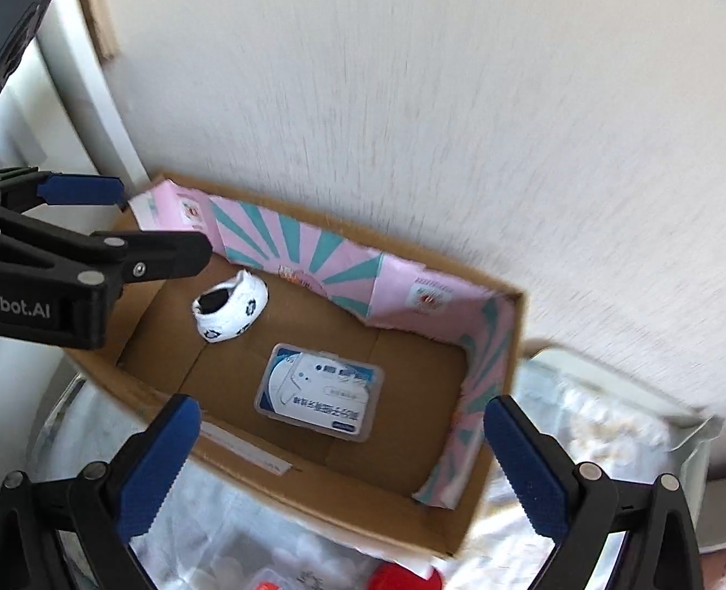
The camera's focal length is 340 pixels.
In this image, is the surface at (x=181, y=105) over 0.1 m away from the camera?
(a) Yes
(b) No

(a)

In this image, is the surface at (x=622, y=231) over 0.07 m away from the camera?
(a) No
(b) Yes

(b)

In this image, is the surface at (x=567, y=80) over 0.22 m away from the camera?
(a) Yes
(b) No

(b)

